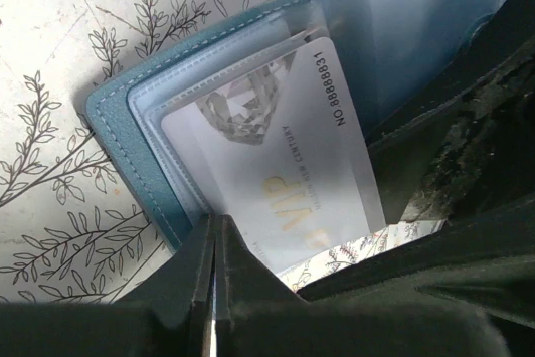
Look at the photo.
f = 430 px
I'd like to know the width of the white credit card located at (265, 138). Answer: Roughly 2.1 in
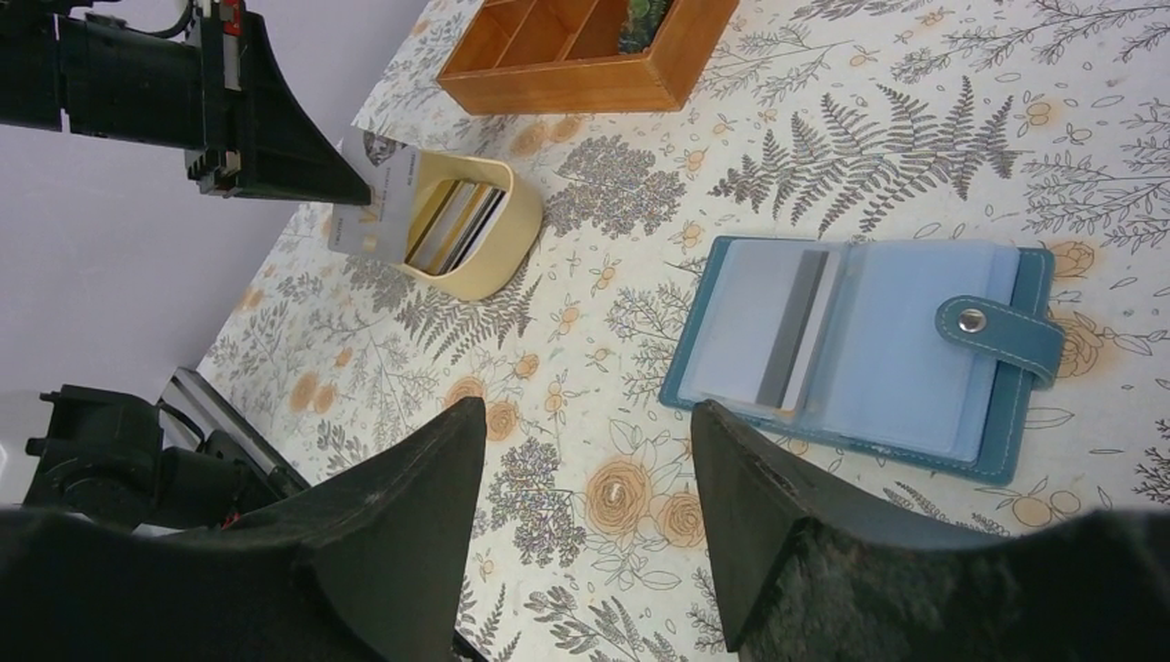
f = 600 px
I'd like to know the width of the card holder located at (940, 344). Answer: Roughly 3.8 in
